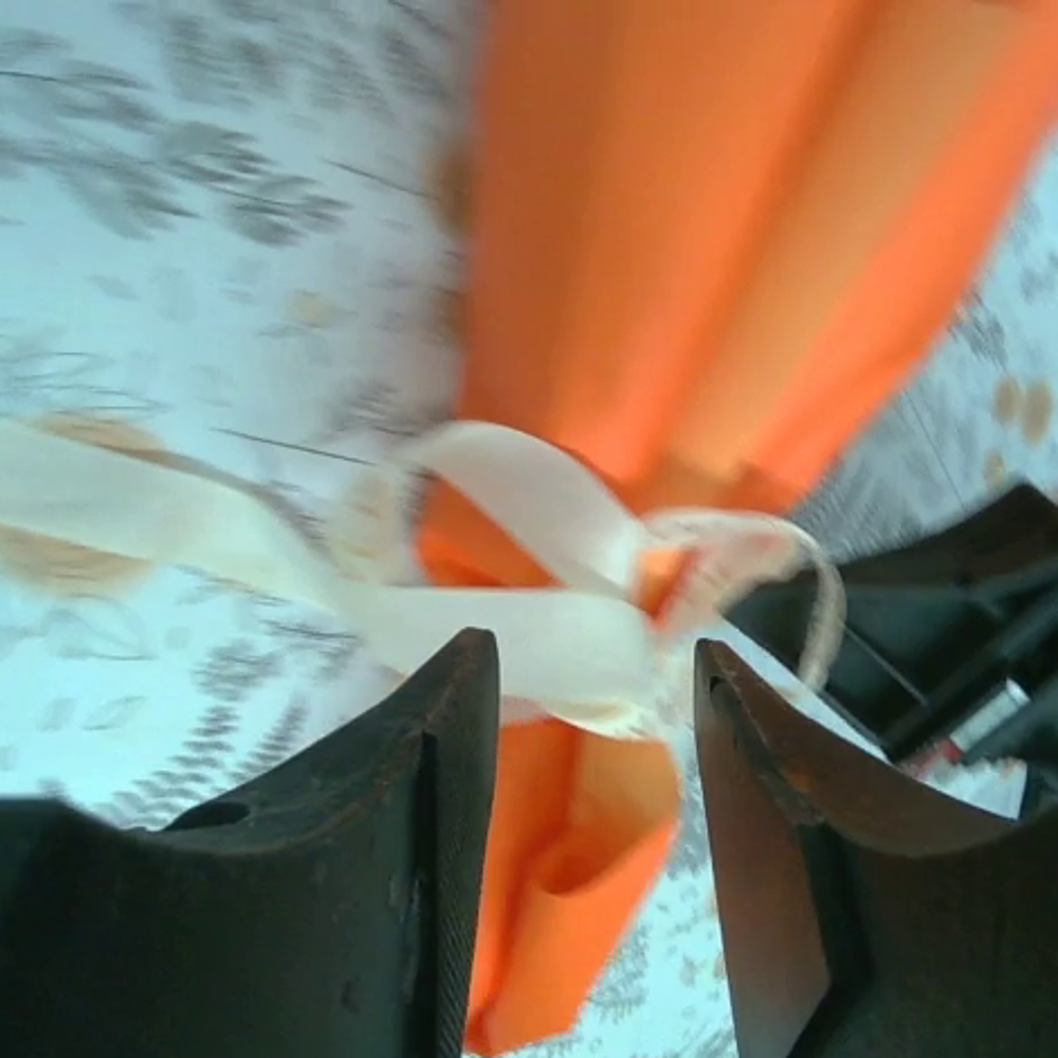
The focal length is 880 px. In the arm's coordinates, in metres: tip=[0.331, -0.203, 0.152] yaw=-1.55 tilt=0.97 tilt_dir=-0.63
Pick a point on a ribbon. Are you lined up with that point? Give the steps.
Ribbon: pixel (147, 522)
Going straight down, the gripper lands at: (282, 550)
Offset right in the image ≈ -0.036 m
Offset up in the image ≈ 0.012 m
Image right, in the arm's axes = (cos(yaw), sin(yaw)) = (cos(-1.55), sin(-1.55)) = (0.021, -1.000)
Image up, in the arm's axes = (-sin(yaw), cos(yaw)) = (1.000, 0.021)
Move = offset right × image right + offset up × image up = -0.036 × (0.021, -1.000) + 0.012 × (1.000, 0.021) = (0.011, 0.036) m
New position = tip + move = (0.331, -0.203) + (0.011, 0.036) = (0.342, -0.167) m
Length of the move = √(0.011² + 0.036²) = 0.038 m
Lined up (within 0.02 m)? 0.038 ≥ 0.02, so no
